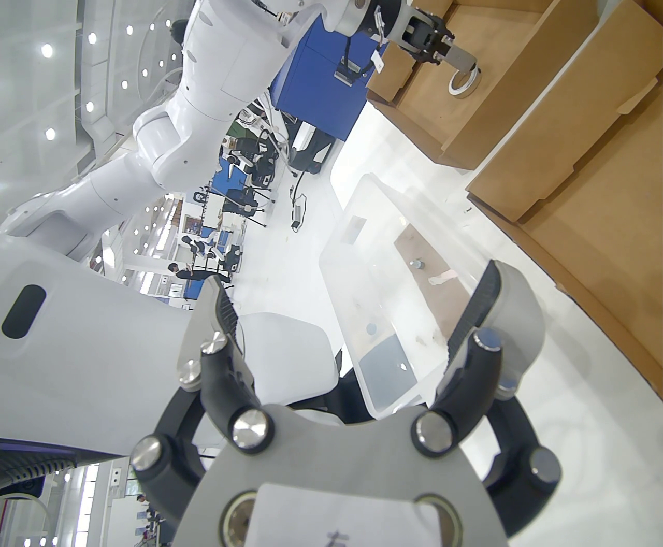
- Tell me if the point at [141, 294] is nearer to the camera than 0.15 meters. Reply YES or NO.
= NO
- Depth reading at the point at [395, 105]? (in metres)
= 0.513
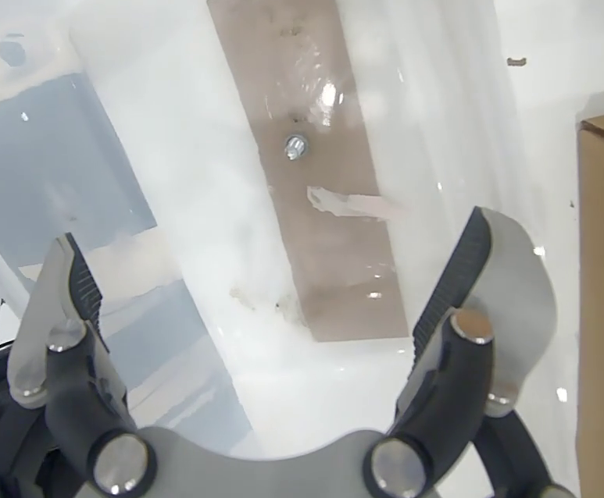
- Tell me if the point at [21, 412] is nearer to the camera than 0.15 meters. Reply YES or NO.
= YES
- Depth reading at the point at [434, 445]? (in metres)
= 0.067
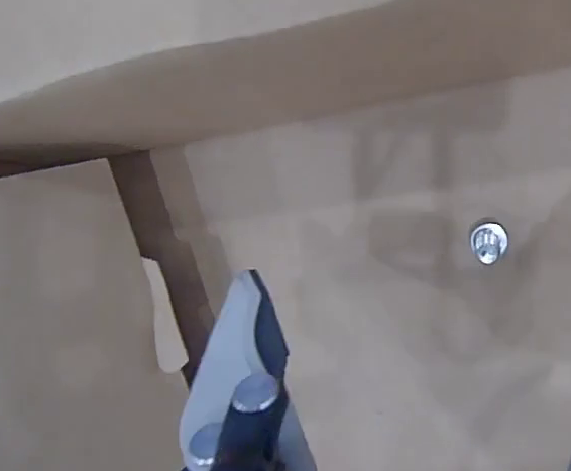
- Tell me if the point at [443, 354] is nearer to the camera than 0.08 meters. Reply YES or NO.
= NO
- Depth reading at the point at [528, 131]? (in metres)
= 0.135
